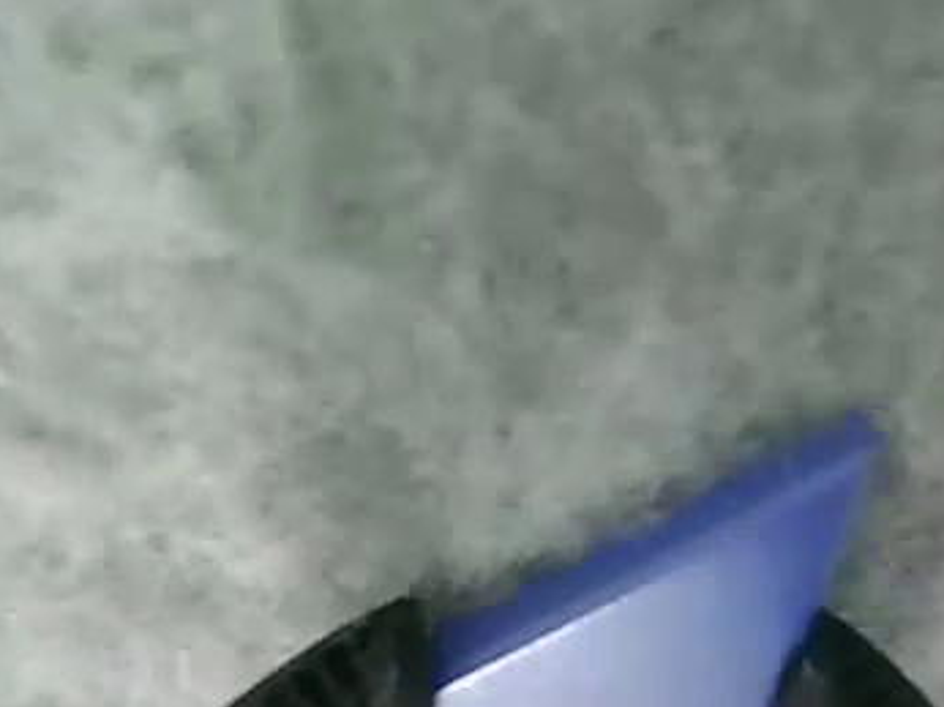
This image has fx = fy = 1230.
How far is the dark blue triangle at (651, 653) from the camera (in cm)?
11.5
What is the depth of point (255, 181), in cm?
10.1
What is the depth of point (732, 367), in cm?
10.8
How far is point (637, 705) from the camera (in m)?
0.111
